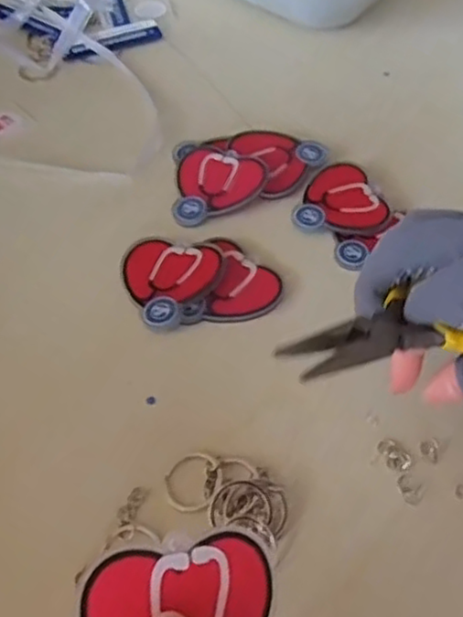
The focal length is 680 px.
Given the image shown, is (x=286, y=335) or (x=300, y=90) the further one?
(x=300, y=90)

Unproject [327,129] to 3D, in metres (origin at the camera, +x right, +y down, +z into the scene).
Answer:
(0.058, -0.109, 0.404)

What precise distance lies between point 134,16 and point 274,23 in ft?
0.331

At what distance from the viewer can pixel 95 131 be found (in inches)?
16.24

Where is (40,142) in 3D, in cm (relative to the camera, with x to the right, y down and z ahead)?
(-11.2, -9.9, 40.5)

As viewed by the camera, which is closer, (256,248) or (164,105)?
(256,248)

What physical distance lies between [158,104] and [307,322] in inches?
7.33

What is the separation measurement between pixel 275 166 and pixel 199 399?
0.479ft

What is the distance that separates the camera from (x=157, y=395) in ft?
1.019

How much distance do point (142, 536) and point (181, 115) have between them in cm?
25.4

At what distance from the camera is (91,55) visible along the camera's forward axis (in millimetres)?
451

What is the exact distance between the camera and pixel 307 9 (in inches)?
17.84

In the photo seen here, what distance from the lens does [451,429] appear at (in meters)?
0.287

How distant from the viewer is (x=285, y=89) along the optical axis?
42.7cm

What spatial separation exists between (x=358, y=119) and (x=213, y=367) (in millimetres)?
194

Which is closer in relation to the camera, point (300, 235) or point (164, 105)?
point (300, 235)

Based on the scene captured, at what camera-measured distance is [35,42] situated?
0.465 metres

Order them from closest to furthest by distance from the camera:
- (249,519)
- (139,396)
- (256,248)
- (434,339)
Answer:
(434,339) → (249,519) → (139,396) → (256,248)

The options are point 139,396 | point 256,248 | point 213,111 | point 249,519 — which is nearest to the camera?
point 249,519

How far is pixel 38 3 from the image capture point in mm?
468

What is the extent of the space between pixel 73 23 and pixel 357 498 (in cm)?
36.4

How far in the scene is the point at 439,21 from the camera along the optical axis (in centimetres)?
46.9

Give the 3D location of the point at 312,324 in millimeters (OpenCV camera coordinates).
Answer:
(39, 7, 326)
